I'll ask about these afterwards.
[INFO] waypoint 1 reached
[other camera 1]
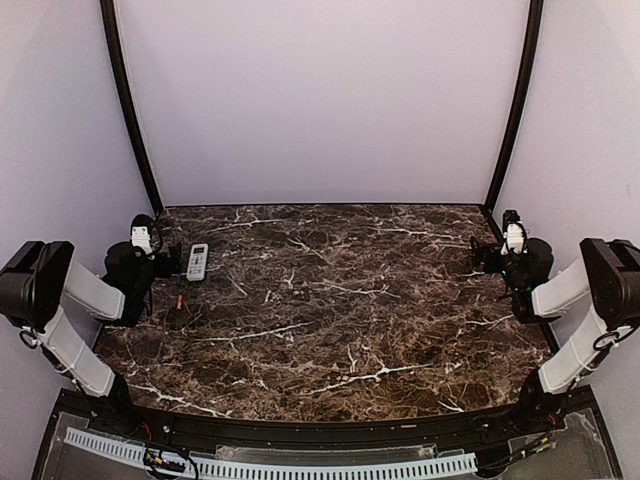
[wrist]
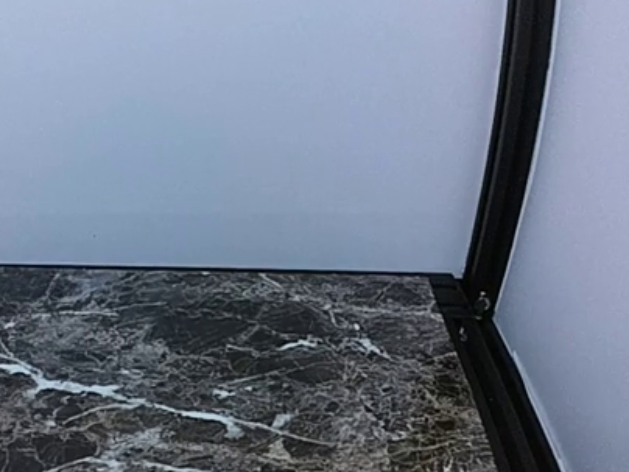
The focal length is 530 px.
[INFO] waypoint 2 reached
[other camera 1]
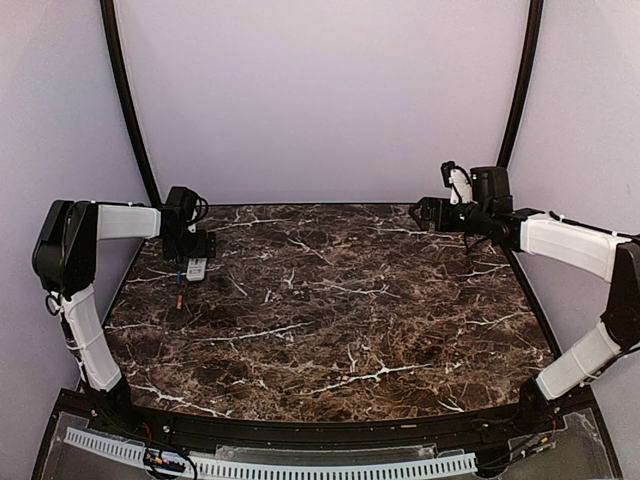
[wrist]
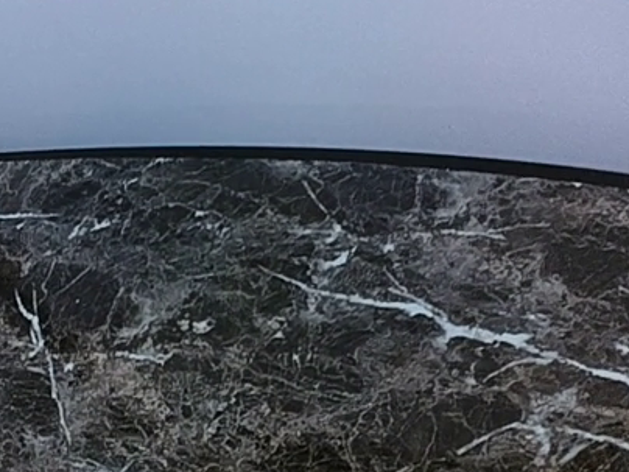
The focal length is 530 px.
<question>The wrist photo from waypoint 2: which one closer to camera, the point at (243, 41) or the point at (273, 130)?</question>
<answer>The point at (243, 41).</answer>
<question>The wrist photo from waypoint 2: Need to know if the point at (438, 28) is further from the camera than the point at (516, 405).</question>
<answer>Yes.</answer>
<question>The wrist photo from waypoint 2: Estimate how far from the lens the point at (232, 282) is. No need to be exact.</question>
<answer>39 centimetres.</answer>
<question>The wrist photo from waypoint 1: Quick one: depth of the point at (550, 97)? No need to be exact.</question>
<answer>40 centimetres.</answer>
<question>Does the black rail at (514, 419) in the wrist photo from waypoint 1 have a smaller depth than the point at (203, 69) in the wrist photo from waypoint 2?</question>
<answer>Yes.</answer>
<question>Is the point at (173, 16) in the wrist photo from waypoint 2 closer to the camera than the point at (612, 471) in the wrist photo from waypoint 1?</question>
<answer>No.</answer>
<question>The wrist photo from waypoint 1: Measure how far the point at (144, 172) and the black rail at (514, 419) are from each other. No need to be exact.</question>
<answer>35 centimetres.</answer>
